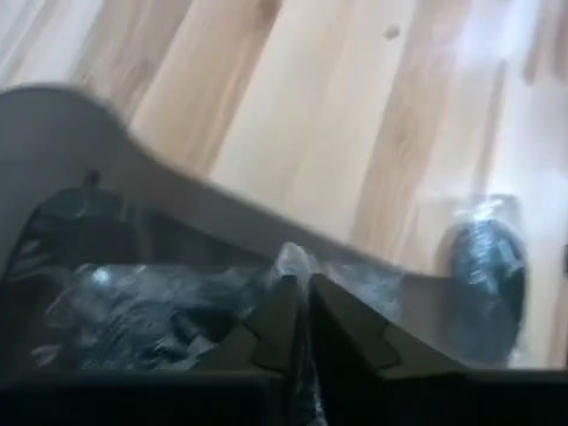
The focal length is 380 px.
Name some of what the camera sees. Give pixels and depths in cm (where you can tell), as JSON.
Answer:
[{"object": "grey bin", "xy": [44, 113], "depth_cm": 16.0}, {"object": "dark round disc", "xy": [486, 284], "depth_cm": 27.4}, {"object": "clear wrap", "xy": [291, 256]}]

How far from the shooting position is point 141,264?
17.0cm

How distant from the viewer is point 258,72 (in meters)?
0.212

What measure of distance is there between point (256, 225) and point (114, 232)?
6.9 cm

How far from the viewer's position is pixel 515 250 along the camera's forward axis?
0.300 meters

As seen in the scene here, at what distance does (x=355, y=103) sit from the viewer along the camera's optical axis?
0.242 metres

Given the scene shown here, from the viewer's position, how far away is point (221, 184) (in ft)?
0.638

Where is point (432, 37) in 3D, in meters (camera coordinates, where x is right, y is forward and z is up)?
(0.108, 0.281, 0.127)

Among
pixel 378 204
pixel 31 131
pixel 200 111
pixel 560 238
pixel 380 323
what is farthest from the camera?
pixel 560 238

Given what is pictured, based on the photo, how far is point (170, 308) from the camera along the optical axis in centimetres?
16.5

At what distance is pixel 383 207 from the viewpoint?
0.801ft

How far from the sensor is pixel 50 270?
154 mm

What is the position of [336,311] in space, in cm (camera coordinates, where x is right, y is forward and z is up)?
(1.1, 7.9, -2.0)

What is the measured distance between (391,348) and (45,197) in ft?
0.502

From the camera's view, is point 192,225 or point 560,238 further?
point 560,238

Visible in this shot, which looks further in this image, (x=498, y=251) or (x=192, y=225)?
(x=498, y=251)

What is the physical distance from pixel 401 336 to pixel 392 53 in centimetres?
23.7

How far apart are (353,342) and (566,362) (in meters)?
0.351
